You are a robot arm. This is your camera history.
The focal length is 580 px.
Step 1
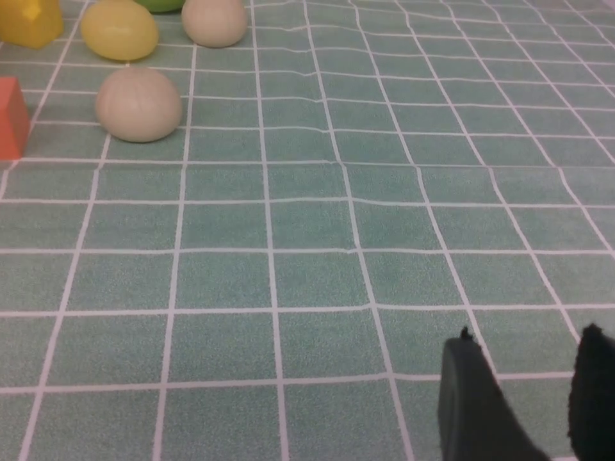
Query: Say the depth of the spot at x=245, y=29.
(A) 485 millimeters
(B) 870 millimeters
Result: A
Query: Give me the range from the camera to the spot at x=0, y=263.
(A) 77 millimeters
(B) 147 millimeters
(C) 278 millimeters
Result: C
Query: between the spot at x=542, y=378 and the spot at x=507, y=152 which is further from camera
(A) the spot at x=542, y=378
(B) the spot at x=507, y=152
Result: B
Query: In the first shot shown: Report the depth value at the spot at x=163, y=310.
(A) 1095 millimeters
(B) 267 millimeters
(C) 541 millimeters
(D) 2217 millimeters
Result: B
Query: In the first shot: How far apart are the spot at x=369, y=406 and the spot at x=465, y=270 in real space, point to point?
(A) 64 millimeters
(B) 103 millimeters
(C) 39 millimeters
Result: B
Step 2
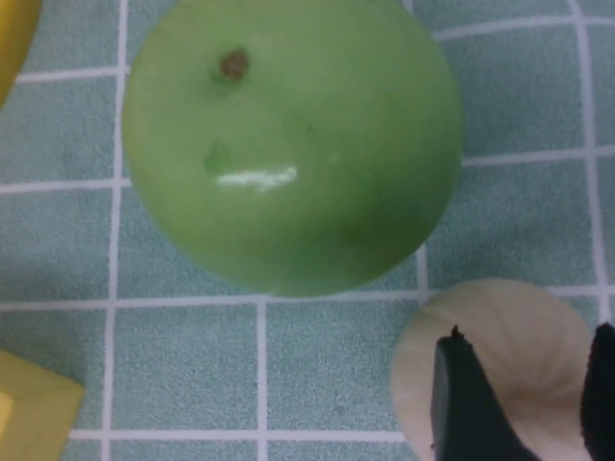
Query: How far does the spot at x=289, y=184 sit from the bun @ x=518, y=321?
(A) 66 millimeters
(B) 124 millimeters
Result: A
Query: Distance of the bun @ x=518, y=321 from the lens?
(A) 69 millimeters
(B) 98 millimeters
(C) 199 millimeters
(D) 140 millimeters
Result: D
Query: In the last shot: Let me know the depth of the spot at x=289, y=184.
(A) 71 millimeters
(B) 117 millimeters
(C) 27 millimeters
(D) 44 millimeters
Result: B
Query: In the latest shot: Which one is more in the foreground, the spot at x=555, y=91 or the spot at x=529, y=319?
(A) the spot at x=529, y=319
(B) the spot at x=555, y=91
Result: A
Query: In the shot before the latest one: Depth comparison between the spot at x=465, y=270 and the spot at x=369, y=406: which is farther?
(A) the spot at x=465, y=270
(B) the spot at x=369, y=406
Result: A
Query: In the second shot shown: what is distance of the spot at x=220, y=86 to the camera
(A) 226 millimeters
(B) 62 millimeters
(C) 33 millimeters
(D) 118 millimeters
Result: D
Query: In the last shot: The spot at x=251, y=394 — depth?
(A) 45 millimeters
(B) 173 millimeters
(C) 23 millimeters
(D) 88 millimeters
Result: B
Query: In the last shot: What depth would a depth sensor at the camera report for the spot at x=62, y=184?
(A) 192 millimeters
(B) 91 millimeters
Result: A
